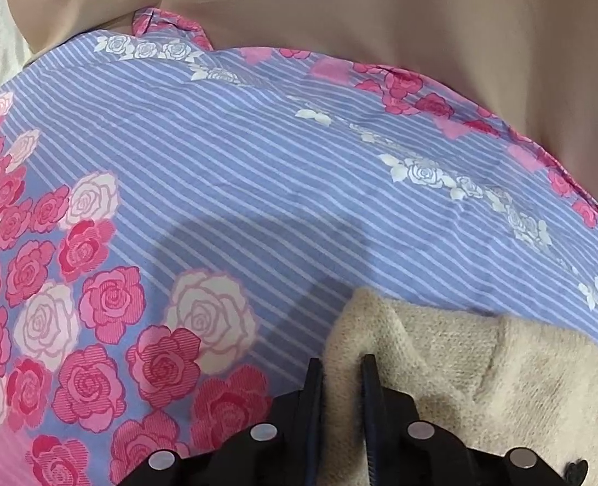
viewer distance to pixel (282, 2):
9in
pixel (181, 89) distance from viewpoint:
8in
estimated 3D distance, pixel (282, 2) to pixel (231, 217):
9in
